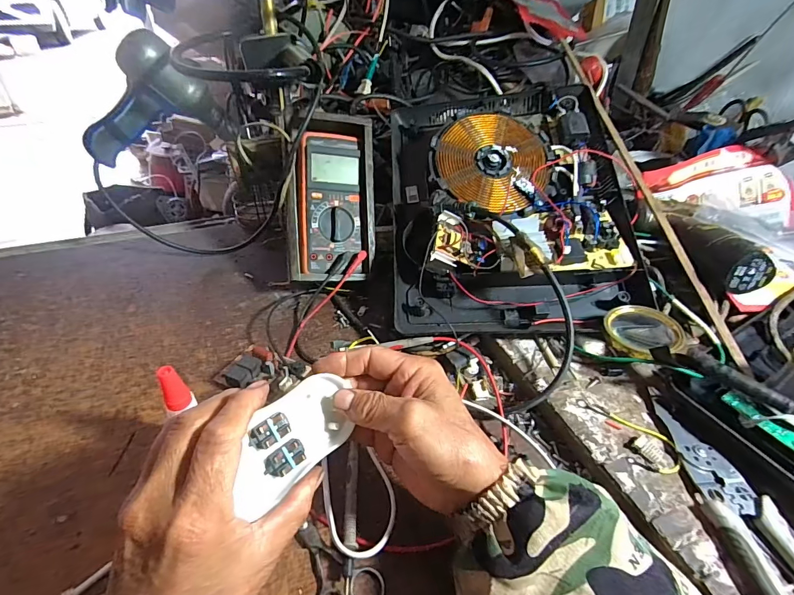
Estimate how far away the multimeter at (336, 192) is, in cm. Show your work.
Endpoints: (326, 133), (325, 273)
Real size ≈ 17.4 cm
Apparent size = sqrt((326 - 325)^2 + (273 - 133)^2) = 140 px
Focal length ≈ 400 px
Distance = focal length * real size / apparent size = 400 * 17.4 / 140 = 49.7 cm
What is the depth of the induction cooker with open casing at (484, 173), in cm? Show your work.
Endpoints: (392, 291), (652, 291)
Real size ≈ 33.3 cm
Apparent size = 652 - 392 = 260 px
Distance = focal length * real size / apparent size = 400 * 33.3 / 260 = 51.2 cm
